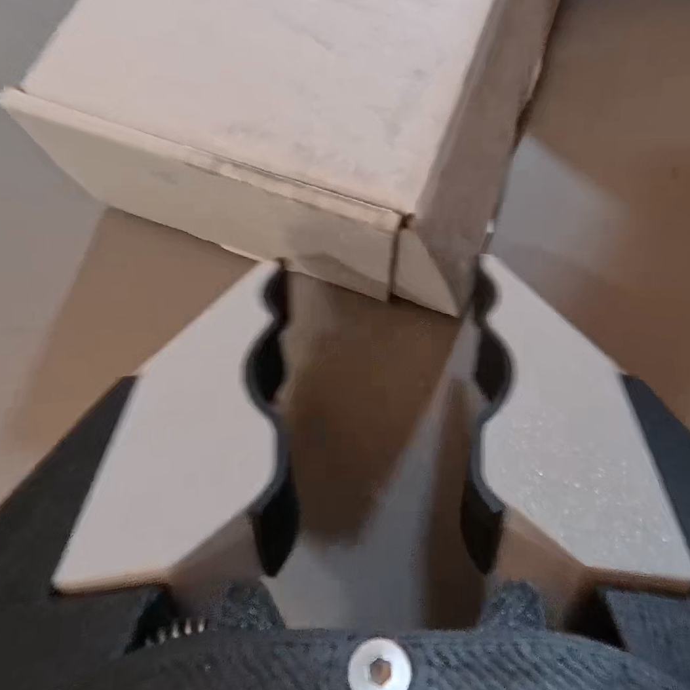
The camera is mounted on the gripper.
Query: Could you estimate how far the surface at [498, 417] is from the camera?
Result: 8.3 cm
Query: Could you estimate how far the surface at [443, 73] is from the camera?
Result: 12.3 cm
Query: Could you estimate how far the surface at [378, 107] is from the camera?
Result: 12.2 cm
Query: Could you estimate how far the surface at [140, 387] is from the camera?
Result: 9.3 cm
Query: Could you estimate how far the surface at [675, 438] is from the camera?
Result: 7.7 cm
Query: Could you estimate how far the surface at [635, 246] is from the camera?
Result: 17.2 cm
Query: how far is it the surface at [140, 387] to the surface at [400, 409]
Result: 8.7 cm
